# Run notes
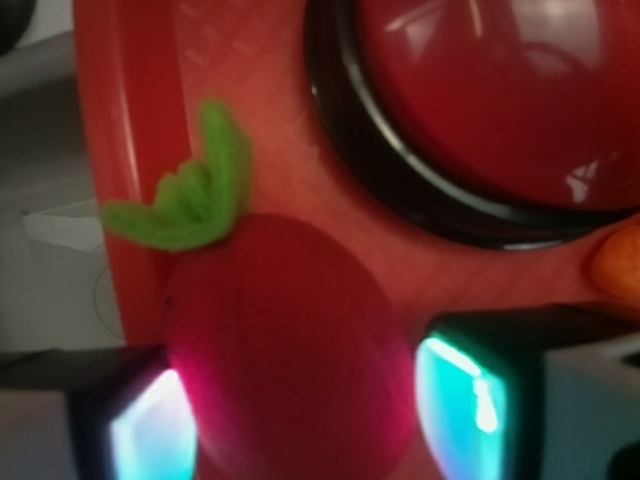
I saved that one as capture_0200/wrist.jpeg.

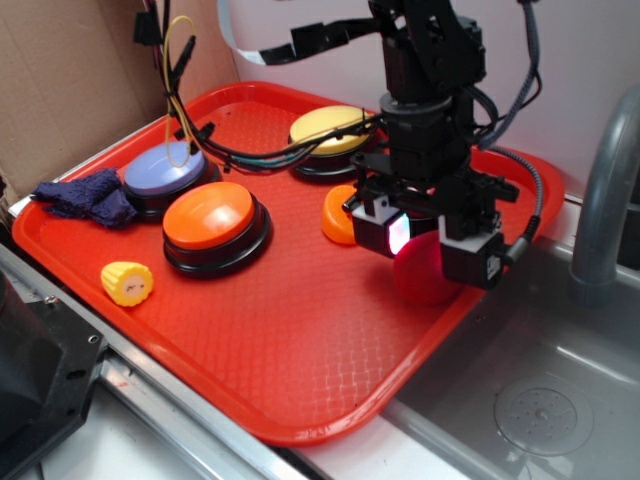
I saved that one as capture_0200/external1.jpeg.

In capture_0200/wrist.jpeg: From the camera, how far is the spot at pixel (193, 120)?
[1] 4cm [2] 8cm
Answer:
[2]
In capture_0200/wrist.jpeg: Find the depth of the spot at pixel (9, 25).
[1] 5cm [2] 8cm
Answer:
[2]
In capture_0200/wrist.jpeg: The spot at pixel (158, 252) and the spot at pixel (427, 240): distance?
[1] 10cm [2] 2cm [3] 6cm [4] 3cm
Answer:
[3]
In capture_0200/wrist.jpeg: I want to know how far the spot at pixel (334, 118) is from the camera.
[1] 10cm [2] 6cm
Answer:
[2]
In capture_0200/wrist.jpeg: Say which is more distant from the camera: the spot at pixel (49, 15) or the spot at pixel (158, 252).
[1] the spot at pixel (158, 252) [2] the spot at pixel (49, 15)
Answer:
[2]
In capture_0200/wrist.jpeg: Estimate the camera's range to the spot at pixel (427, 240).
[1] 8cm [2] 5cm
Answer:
[1]
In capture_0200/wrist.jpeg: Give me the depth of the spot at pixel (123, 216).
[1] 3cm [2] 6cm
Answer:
[2]
